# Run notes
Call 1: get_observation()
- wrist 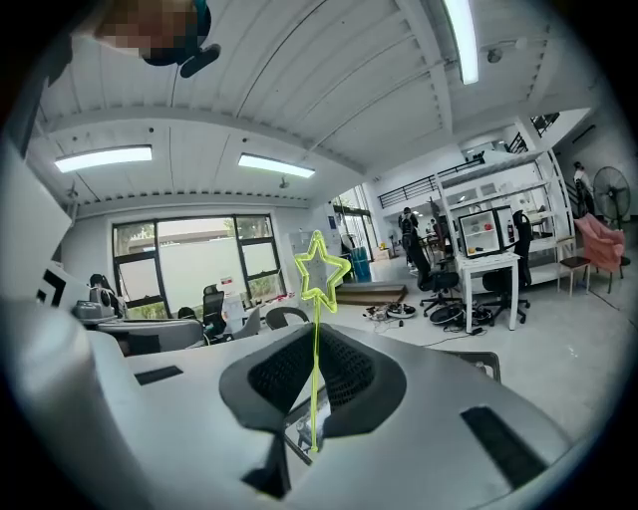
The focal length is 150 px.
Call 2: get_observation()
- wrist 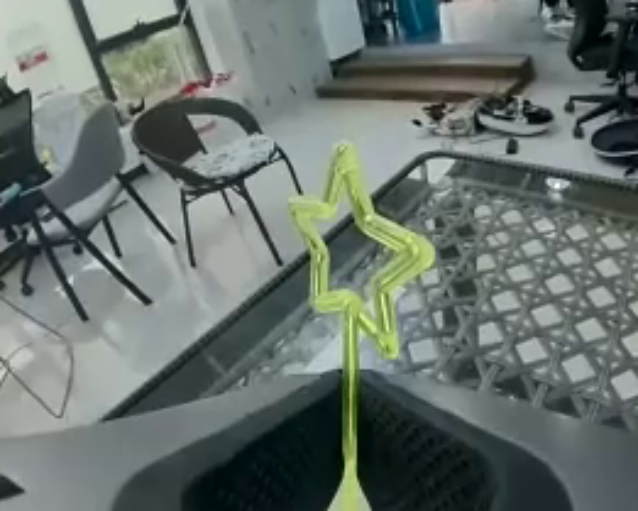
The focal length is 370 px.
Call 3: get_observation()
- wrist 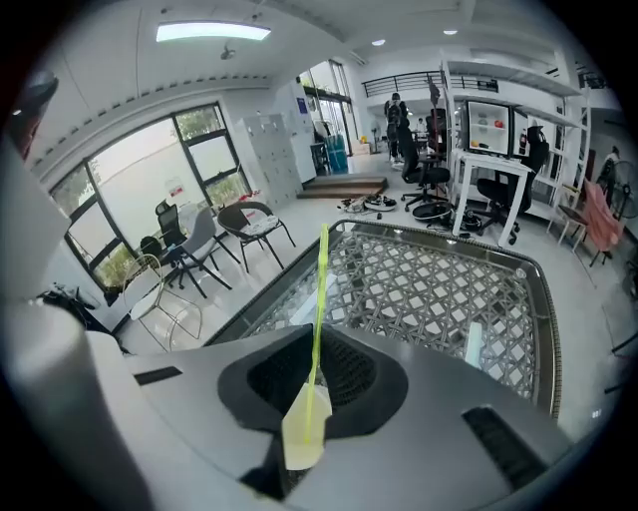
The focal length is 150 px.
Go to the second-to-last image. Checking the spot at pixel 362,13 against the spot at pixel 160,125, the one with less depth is the spot at pixel 160,125.
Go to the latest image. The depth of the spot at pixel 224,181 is 261 centimeters.
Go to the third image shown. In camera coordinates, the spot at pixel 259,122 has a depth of 213 centimeters.
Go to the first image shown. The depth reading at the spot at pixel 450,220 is 173 centimeters.
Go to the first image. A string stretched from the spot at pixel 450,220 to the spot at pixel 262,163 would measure 272 centimeters.
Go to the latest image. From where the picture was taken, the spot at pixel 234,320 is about 30 centimeters away.
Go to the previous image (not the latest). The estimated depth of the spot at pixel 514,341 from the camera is 31 centimeters.
